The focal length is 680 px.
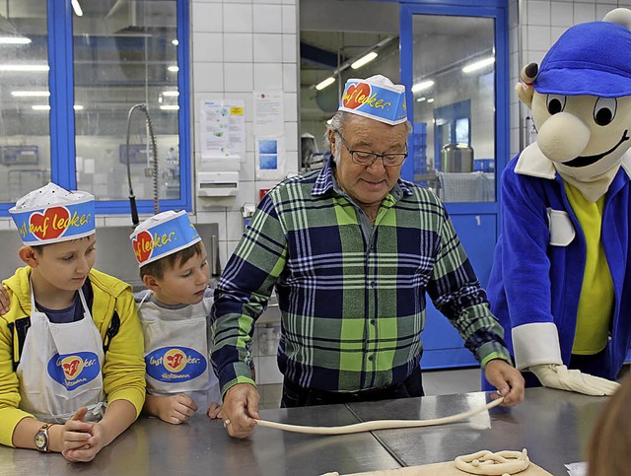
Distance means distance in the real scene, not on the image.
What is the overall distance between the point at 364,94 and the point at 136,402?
0.86 metres

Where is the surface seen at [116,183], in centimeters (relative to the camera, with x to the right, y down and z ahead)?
(-109, -30, 370)

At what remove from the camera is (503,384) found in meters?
1.54

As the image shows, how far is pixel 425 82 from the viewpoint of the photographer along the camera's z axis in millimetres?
4281

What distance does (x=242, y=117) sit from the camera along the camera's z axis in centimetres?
366

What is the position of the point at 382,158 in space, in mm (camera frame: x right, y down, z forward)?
(153, -184, 1556)

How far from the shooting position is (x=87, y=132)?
144 inches

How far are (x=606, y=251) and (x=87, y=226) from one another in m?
1.28

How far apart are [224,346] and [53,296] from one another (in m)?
0.39

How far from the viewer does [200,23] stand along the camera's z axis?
3.61m

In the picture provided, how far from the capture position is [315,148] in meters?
3.95

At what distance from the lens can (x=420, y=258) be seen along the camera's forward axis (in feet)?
5.46

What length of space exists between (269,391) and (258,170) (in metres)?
1.21

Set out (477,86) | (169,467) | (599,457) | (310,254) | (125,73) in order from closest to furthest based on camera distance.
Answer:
(599,457)
(169,467)
(310,254)
(125,73)
(477,86)

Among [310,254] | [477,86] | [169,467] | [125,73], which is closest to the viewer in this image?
[169,467]

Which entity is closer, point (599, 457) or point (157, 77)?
point (599, 457)

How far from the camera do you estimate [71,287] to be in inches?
57.1

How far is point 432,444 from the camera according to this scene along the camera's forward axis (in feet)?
4.44

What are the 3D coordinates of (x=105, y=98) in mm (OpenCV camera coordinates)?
(-1136, -759, 3666)

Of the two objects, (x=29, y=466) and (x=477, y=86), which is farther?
(x=477, y=86)

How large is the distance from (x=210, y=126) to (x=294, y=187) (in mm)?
2098

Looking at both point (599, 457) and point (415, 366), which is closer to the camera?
point (599, 457)

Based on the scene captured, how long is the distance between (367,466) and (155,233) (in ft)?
2.42
